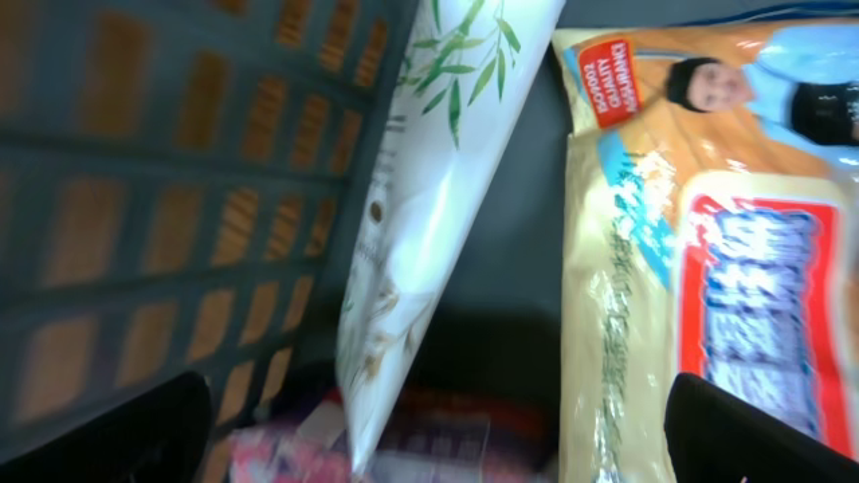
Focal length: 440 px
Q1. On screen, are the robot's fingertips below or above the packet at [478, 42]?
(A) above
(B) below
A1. (B) below

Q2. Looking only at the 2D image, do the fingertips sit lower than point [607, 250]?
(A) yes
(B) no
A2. (A) yes

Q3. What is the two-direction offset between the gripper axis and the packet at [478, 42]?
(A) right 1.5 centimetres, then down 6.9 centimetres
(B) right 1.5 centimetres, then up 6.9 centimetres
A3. (B) right 1.5 centimetres, then up 6.9 centimetres

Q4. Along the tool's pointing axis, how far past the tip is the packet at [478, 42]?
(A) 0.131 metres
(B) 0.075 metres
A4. (B) 0.075 metres

